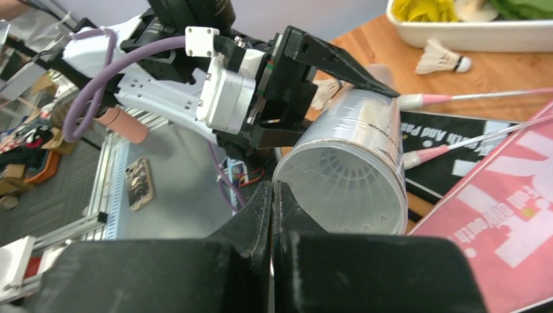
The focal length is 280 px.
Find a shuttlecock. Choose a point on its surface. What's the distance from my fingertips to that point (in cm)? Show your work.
Where the fingertips would meet: at (262, 188), depth ≈ 14.9 cm
Shuttlecock: at (440, 59), depth ≈ 49.6 cm
Ahead = object depth − fingertip depth = 49.6 − 14.9 = 34.7 cm
Right of the fingertips ≈ 30.4 cm
Down from the fingertips ≈ -19.0 cm
Total distance = √(ahead² + right² + down²) = √(34.7² + 30.4² + (-19.0)²) = 49.9 cm
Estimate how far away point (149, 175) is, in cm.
73.3
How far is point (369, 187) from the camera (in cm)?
15.3
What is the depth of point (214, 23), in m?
0.245
